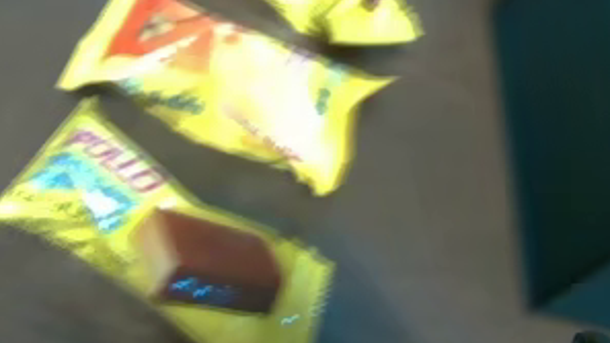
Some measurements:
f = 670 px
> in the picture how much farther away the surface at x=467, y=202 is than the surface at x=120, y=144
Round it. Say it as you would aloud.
Eight centimetres.
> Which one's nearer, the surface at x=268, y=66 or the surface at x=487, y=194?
The surface at x=268, y=66.
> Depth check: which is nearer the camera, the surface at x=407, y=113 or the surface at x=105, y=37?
The surface at x=105, y=37.
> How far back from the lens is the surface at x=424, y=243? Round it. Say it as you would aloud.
Twenty-seven centimetres.
